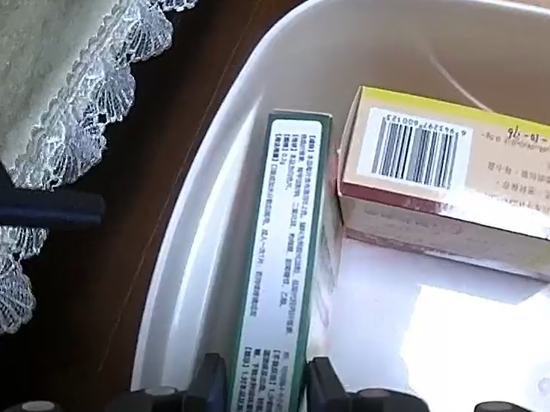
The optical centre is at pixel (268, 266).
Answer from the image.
**Question:** From the gripper camera's point of view, where exactly is the barcode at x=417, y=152? Please answer with x, y, z in m using the axes x right, y down, z forward.
**Answer:** (0.056, -0.030, 0.192)

